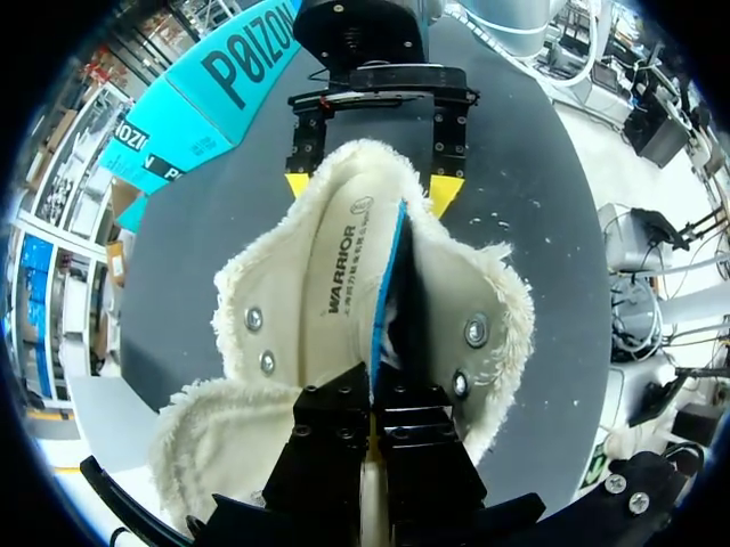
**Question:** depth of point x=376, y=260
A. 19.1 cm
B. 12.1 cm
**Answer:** B

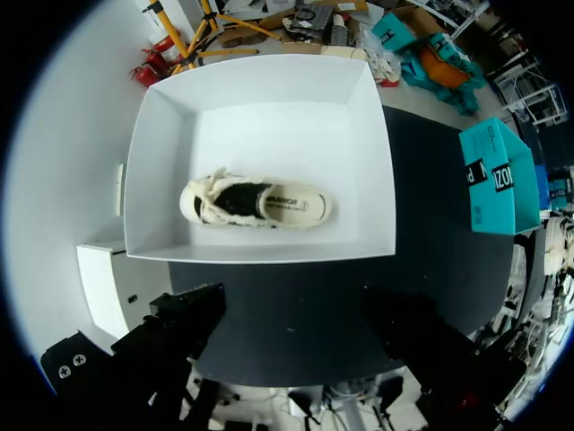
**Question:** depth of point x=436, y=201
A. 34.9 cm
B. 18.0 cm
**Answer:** A

